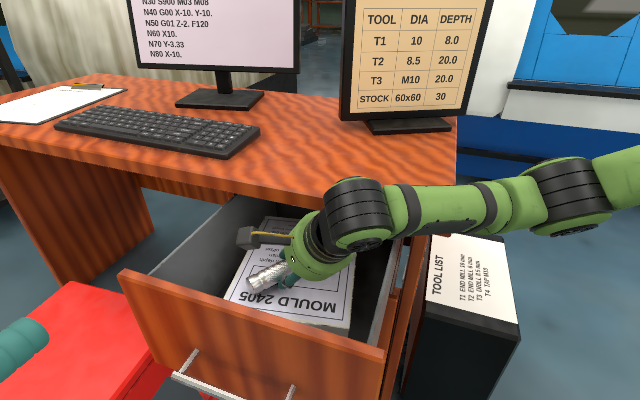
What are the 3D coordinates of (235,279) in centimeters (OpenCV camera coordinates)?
(-14.1, 13.3, 55.2)

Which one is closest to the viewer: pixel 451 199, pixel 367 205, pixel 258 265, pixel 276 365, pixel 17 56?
pixel 367 205

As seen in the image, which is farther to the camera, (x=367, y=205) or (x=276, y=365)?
(x=276, y=365)

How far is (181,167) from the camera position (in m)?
0.582

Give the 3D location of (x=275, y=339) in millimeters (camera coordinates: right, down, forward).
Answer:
(-49, 154, 366)

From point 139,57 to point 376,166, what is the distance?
2.346ft

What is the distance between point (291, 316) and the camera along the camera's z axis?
0.491m

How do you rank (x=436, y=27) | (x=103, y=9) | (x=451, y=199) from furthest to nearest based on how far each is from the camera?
1. (x=103, y=9)
2. (x=436, y=27)
3. (x=451, y=199)

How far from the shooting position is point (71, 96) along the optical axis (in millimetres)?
933

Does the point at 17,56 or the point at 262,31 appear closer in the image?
the point at 262,31

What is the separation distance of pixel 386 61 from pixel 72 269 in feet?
4.198

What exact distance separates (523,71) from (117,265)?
2008 mm

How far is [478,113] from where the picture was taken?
1686 millimetres

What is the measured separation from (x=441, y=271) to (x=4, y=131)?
104.8cm

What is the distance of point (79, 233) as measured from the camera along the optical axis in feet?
3.950

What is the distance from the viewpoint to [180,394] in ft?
3.062

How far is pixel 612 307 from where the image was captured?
1198mm

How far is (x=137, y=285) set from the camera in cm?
41.0

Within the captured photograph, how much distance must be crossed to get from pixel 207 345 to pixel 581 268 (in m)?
1.542

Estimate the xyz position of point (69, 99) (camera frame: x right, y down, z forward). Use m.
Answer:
(-0.687, -0.276, 0.908)

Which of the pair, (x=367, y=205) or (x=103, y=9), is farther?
(x=103, y=9)

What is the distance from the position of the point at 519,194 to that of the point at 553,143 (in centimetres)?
160.0

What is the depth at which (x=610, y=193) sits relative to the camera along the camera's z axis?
37.7 cm
